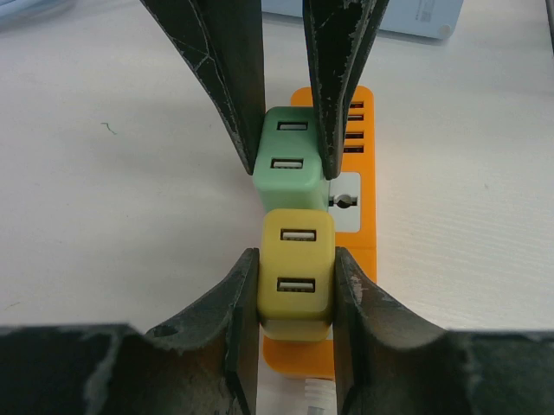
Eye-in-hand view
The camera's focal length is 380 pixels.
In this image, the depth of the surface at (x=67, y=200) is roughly 24.3 centimeters.
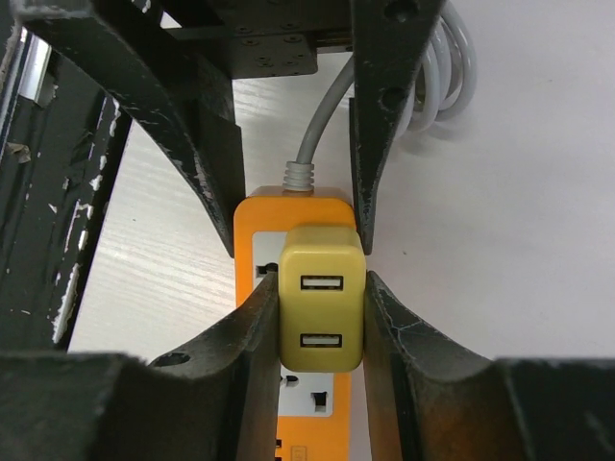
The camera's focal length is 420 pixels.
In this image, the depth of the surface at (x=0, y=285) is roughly 24.6 centimeters.
